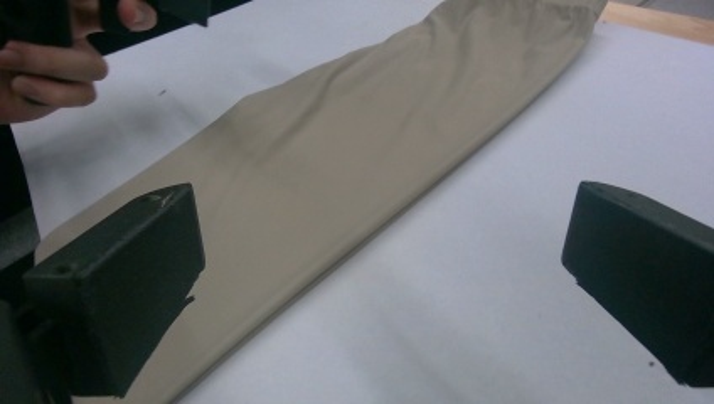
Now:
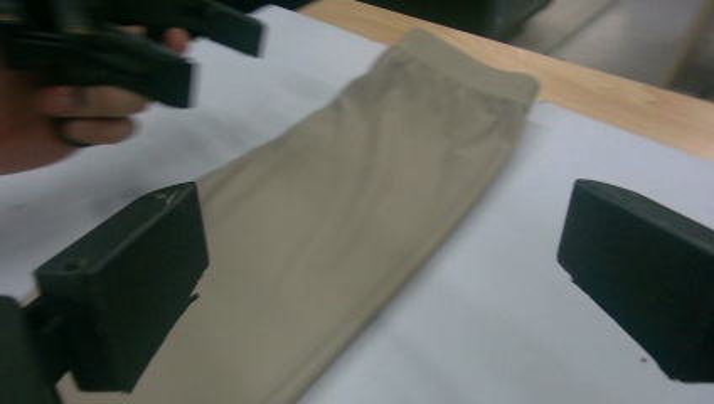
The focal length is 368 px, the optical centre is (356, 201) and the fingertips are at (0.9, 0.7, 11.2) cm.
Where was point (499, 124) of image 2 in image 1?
[573, 27]
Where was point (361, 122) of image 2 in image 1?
[451, 33]
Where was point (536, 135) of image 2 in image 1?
[601, 43]
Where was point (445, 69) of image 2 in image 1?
out of view
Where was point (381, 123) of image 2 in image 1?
[471, 33]
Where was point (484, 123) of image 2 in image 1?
[559, 27]
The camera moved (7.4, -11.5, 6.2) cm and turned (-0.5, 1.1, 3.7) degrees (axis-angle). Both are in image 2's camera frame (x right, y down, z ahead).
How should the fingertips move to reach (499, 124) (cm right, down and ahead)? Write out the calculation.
In image 1: (573, 27)
Lens distortion: small
Without the rotation = (573, 27) rotated by (0.5, -1.1, -3.7) degrees = (553, 12)
Disparity in y = 12 - 124 = -112 px
Pixels from centre = 12 - 201 = -189 px
Depth = (focal length · move down - pixels from centre · move ahead) / disparity = (368 · (-11.5) - (-189) · 6.2) / (-112) = (-4232 - (-1171.8)) / (-112) = -3060.2 / (-112) = 27.3 cm
Right of the camera = (x - centre x) · depth / focal length = (499 - 356) · 27.3 / 368 = 10.6 cm
Down from the camera = (y - centre y) · depth / focal length = (124 - 201) · 27.3 / 368 = -5.7 cm
Offset = (right, down, depth) - fingertips = (10.6, -5.7, 27.3) - (0.9, 0.7, 11.2) = (9.7, -6.4, 16.1) cm
Would closing now pinch that exact spot? no
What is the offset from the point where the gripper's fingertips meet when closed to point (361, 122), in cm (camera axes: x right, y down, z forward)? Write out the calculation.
In image 1: (451, 33)
Lens distortion: small
Without the rotation = (451, 33) rotated by (0.5, -1.1, -3.7) degrees = (433, 24)
Disparity in y = 24 - 122 = -98 px
Pixels from centre = 24 - 201 = -177 px
Depth = (focal length · move down - pixels from centre · move ahead) / disparity = (368 · (-11.5) - (-177) · 6.2) / (-98) = (-4232 - (-1097.4)) / (-98) = -3134.6 / (-98) = 32.0 cm
Right of the camera = (x - centre x) · depth / focal length = (361 - 356) · 32.0 / 368 = 0.4 cm
Down from the camera = (y - centre y) · depth / focal length = (122 - 201) · 32.0 / 368 = -6.9 cm
Offset = (right, down, depth) - fingertips = (0.4, -6.9, 32.0) - (0.9, 0.7, 11.2) = (-0.5, -7.6, 20.8) cm
Would closing now pinch that exact spot? no
